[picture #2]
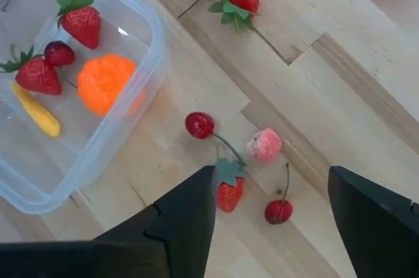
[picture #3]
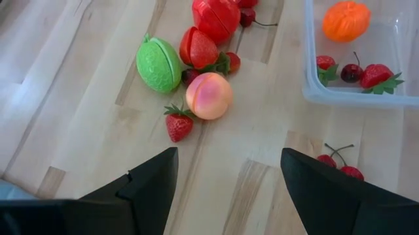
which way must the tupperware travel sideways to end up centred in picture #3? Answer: left
